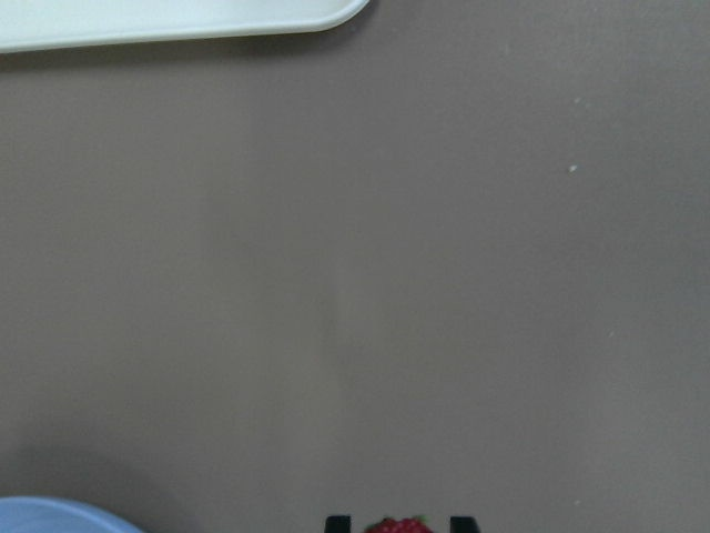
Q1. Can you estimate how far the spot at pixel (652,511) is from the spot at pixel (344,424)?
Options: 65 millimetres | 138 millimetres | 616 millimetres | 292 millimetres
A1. 138 millimetres

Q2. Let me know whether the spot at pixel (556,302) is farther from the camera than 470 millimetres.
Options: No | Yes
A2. No

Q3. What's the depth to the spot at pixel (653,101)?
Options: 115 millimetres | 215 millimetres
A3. 215 millimetres

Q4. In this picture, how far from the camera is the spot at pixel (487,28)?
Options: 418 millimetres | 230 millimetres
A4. 230 millimetres

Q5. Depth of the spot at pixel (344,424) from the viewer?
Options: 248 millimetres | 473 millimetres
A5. 248 millimetres

